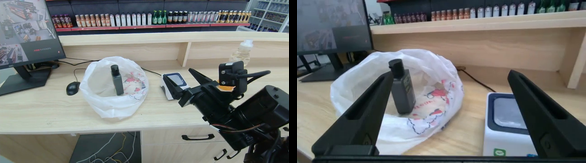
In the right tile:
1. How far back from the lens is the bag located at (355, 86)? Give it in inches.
14.7 in, roughly.
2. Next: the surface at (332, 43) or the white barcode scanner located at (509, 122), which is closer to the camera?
That's the white barcode scanner located at (509, 122).
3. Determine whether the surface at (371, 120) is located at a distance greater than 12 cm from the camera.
no
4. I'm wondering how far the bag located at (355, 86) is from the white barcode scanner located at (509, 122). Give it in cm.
My estimate is 35.7 cm.
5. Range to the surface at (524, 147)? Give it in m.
0.216 m.
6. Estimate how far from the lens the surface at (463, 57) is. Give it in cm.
61.6 cm or so.
